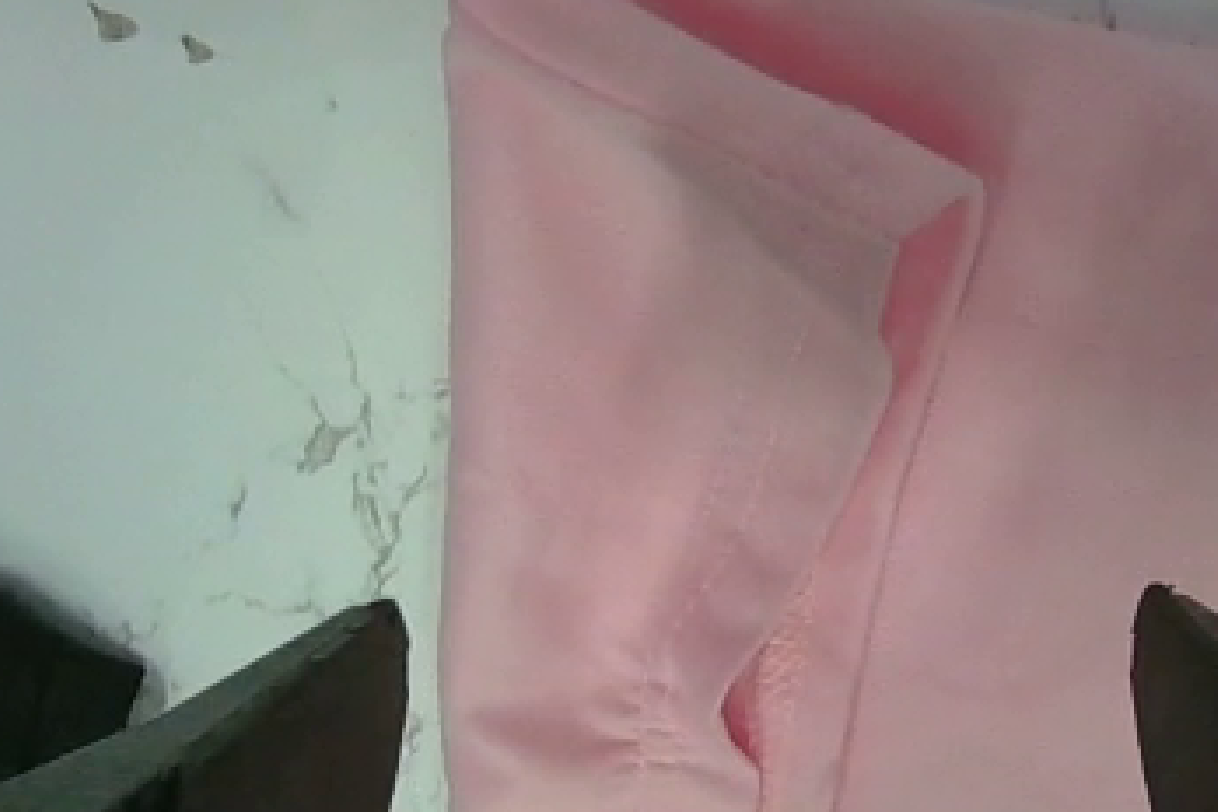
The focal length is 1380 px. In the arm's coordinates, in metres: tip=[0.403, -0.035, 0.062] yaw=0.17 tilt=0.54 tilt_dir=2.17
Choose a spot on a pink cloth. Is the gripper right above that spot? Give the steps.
Pink cloth: pixel (904, 327)
Going straight down, the gripper lands at: (852, 466)
Offset right in the picture: about 0.008 m
Offset up in the picture: about 0.021 m
Picture right, in the arm's axes = (cos(yaw), sin(yaw)) = (cos(0.17), sin(0.17)) = (0.986, 0.169)
Picture up, in the arm's axes = (-sin(yaw), cos(yaw)) = (-0.169, 0.986)
Move = offset right * picture right + offset up * picture up = 0.008 * (0.986, 0.169) + 0.021 * (-0.169, 0.986) = (0.004, 0.022) m
New position = tip + move = (0.403, -0.035) + (0.004, 0.022) = (0.407, -0.013) m
Length of the move = sqrt(0.004^2 + 0.022^2) = 0.022 m
Lined up (within 0.02 m)? 0.022 >= 0.02, so no
